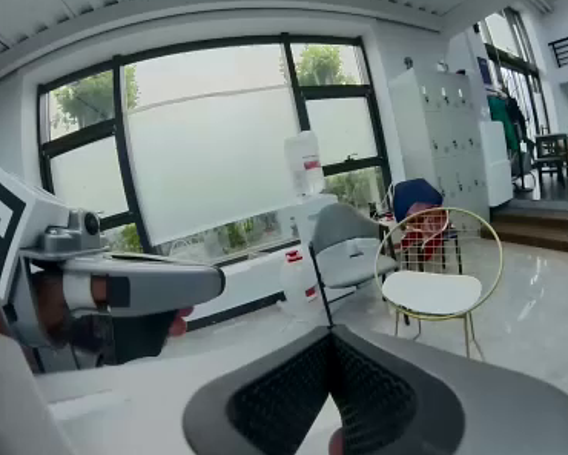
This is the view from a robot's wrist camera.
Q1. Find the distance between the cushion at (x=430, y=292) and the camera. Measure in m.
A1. 0.8

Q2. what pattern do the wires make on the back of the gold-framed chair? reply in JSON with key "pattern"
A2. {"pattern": "grid"}

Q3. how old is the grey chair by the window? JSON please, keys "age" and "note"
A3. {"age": null, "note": "can't tell the chair's age from a photo"}

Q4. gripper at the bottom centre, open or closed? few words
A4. closed, fingertips touching

